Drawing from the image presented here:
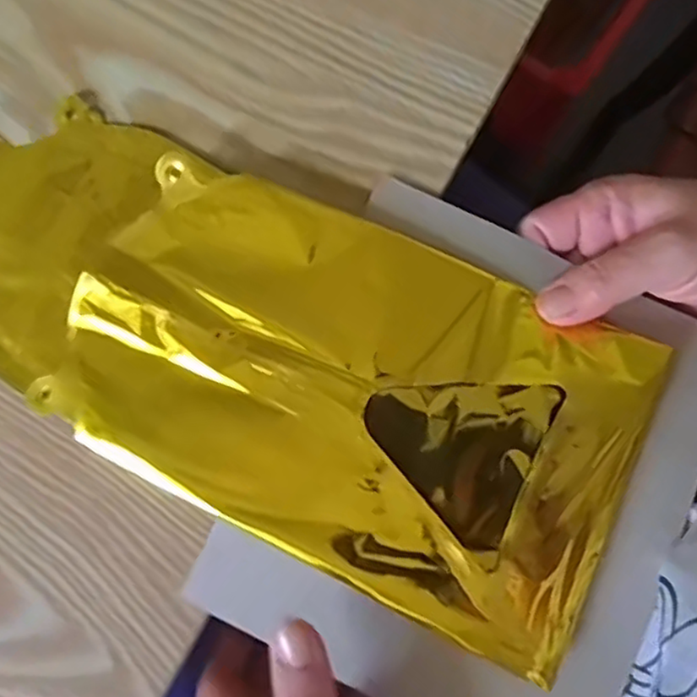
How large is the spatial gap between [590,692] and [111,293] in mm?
241

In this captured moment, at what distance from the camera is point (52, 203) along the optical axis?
292 millimetres

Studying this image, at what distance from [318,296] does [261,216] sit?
41 millimetres

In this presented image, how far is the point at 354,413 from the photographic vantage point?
26.9cm

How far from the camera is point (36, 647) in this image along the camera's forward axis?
26.7 cm

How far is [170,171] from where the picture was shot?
0.279m

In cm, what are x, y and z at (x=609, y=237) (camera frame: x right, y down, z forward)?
(11.0, -4.7, 28.7)

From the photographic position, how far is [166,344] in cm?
27.6

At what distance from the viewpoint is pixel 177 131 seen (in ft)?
0.981

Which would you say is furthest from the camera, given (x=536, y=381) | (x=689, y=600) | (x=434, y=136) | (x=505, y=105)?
(x=505, y=105)

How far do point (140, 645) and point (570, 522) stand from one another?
0.171 m

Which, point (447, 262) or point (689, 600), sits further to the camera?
point (447, 262)

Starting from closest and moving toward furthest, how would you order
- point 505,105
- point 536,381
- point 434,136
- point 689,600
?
1. point 689,600
2. point 536,381
3. point 434,136
4. point 505,105

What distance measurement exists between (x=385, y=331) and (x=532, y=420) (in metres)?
0.068

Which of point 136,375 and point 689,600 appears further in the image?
point 136,375

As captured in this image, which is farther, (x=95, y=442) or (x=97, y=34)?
(x=97, y=34)

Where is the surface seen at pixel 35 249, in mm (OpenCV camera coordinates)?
(-135, -43, 289)

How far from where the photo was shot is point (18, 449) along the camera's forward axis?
27.9cm

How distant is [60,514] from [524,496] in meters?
0.184

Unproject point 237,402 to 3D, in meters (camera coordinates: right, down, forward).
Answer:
(-0.044, 0.021, 0.272)

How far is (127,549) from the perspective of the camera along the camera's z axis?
10.73 inches

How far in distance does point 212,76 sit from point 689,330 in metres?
0.237

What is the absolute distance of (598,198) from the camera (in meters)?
0.286
